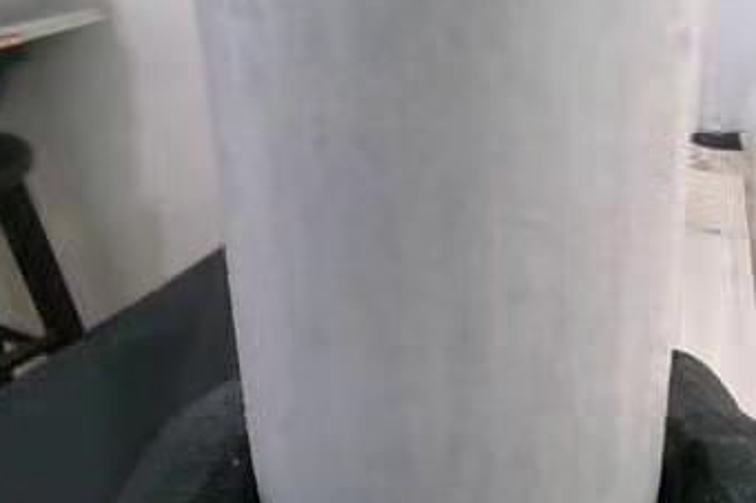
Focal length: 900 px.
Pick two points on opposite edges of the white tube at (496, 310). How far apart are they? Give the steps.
True size ≈ 3.1 cm
Edges: (236, 310), (672, 310)
Size in pixels = 672 - 236 = 436 px
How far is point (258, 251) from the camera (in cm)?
6.1
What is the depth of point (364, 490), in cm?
6.1
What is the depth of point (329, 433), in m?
0.061
